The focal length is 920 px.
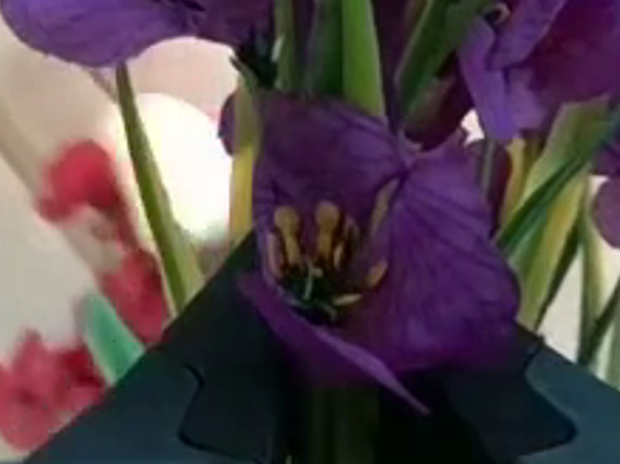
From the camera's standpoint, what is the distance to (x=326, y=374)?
0.266 ft

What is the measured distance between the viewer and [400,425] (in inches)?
3.31

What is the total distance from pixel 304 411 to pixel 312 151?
0.023 metres

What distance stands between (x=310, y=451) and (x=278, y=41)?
41 mm

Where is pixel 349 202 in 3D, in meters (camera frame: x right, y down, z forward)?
(0.003, -0.003, 0.084)

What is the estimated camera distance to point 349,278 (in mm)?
85

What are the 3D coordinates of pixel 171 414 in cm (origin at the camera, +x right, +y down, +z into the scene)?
(-1.0, 1.2, 6.4)

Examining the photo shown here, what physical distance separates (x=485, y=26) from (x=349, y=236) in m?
0.030

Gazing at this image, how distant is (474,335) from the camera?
77 mm

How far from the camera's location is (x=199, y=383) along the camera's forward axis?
0.225ft

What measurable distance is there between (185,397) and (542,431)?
0.025 metres

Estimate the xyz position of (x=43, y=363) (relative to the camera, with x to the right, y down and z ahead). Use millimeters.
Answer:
(-85, 41, 292)

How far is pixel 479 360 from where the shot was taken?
0.245ft

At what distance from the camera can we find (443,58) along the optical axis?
97 mm

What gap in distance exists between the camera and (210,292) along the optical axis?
0.282 ft

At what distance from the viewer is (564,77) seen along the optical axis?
0.107 metres
